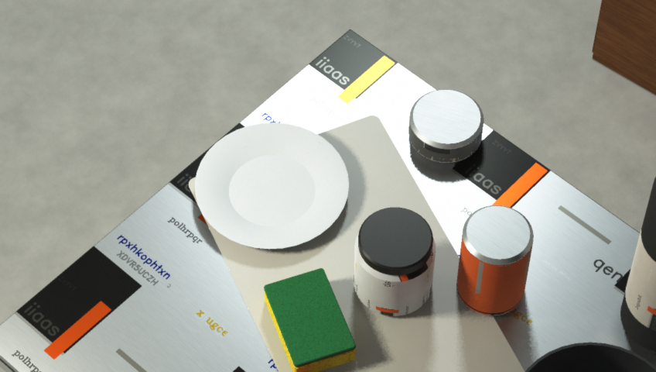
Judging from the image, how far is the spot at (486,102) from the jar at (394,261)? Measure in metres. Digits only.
1.41

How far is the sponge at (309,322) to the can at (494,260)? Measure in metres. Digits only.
0.21

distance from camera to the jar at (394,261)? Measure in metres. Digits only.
1.86

